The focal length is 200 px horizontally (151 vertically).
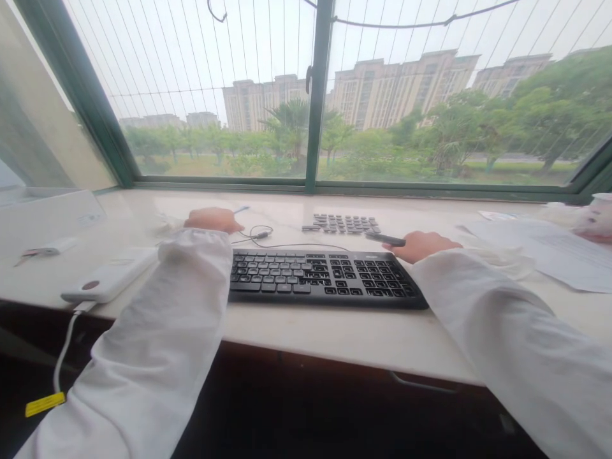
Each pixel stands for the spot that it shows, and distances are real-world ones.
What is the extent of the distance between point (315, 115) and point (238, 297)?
736 millimetres

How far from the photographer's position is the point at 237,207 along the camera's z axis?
68.1 cm

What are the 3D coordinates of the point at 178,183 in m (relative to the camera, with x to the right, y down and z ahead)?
(-0.670, -0.322, 0.960)

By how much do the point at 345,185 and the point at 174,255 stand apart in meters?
0.76

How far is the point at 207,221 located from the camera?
273 millimetres

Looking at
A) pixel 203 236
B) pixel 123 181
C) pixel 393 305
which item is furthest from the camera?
pixel 123 181

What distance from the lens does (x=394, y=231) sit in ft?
1.75

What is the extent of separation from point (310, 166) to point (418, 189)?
0.46 meters

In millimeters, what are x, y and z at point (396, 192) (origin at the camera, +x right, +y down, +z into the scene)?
(366, -200, 866)

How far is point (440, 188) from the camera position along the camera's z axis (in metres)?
0.87

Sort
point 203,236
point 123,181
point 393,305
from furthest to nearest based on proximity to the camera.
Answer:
1. point 123,181
2. point 393,305
3. point 203,236

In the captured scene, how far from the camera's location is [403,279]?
346 millimetres

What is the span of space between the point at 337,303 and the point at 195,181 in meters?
1.01

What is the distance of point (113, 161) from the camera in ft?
2.68

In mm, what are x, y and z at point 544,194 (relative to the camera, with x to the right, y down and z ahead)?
(872, -171, 839)

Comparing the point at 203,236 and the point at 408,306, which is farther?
the point at 408,306

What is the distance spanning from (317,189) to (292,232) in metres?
0.42

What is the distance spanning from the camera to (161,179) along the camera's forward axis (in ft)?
3.12

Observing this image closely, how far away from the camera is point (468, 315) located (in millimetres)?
247

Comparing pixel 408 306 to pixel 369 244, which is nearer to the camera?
pixel 408 306

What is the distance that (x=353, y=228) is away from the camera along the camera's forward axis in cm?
54.5

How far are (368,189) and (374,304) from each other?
69.6cm

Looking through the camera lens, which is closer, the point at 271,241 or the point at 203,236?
the point at 203,236
